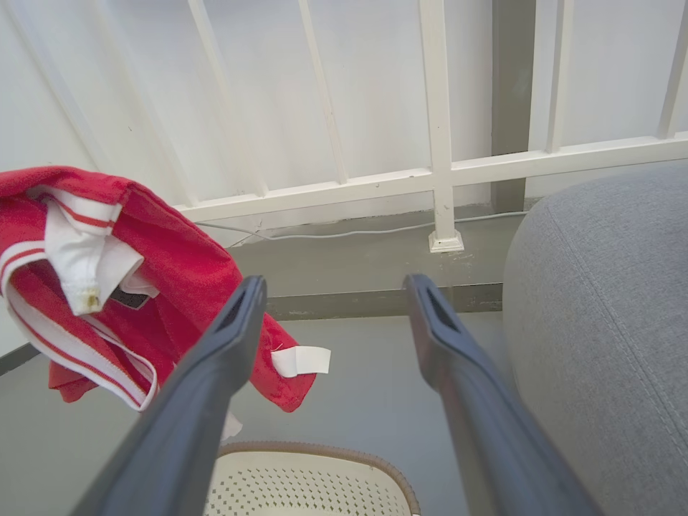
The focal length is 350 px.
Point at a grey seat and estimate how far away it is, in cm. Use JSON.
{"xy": [643, 328], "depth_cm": 24.3}
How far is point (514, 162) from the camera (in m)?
0.657
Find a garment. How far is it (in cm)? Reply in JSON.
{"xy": [82, 235], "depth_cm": 17.5}
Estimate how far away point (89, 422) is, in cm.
71.5
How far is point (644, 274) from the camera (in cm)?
27.0
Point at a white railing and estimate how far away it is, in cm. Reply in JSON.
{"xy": [669, 144], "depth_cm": 58.2}
